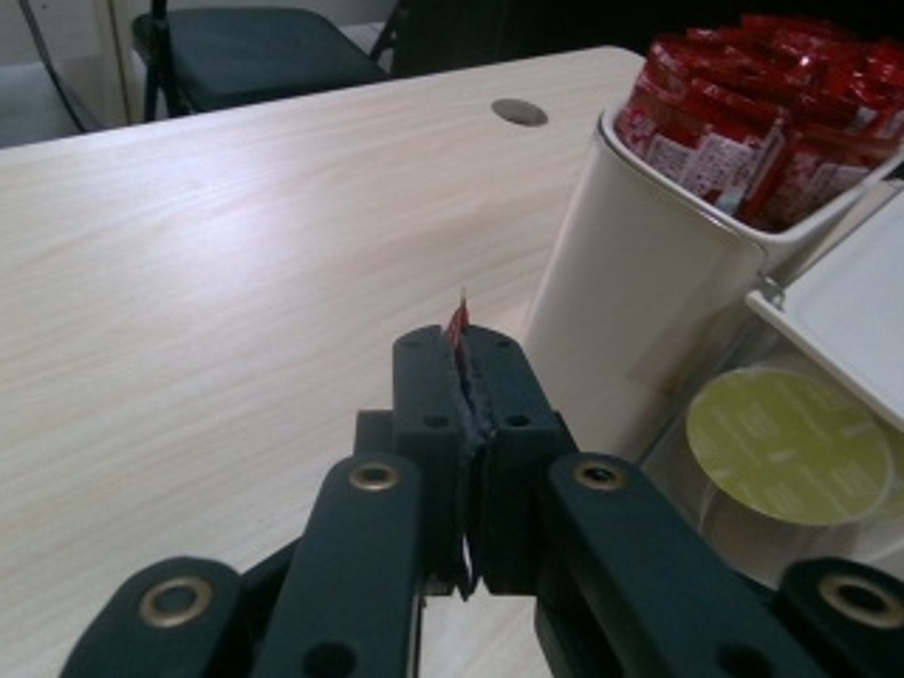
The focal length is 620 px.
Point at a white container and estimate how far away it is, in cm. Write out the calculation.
Pixel: (656, 264)
Endpoints: (596, 142), (755, 287)
Size in the image = sqrt((755 - 596)^2 + (287 - 142)^2) = 215 px
Physical size ≈ 6.5 cm
Depth = focal length * physical size / size in the image = 620 * 6.5 / 215 = 18.7 cm
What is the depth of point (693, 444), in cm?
20.1
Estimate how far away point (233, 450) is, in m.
0.248
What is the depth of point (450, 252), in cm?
36.3
